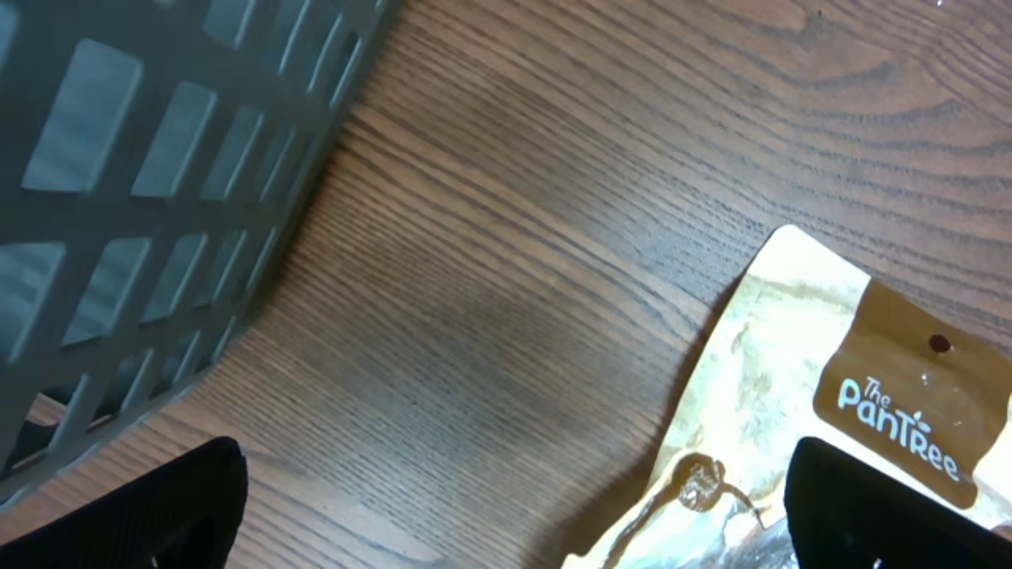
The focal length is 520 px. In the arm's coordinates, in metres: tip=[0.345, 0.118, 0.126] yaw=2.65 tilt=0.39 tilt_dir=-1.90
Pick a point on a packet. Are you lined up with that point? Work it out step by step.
Packet: pixel (834, 365)
Going straight down, the gripper lands at: (526, 342)
Error right in the picture ≈ 0.120 m
Error up in the picture ≈ -0.004 m
Picture right, in the arm's axes = (cos(yaw), sin(yaw)) = (cos(2.65), sin(2.65)) = (-0.882, 0.472)
Picture up, in the arm's axes = (-sin(yaw), cos(yaw)) = (-0.472, -0.882)
Move = error right × picture right + error up × picture up = 0.120 × (-0.882, 0.472) + (-0.004) × (-0.472, -0.882) = (-0.104, 0.060) m
Goal = tip + move = (0.345, 0.118) + (-0.104, 0.060) = (0.241, 0.178) m
Distance to move = √((-0.104)² + 0.060²) = 0.120 m
Lined up (within 0.02 m)? 0.120 ≥ 0.02, so no
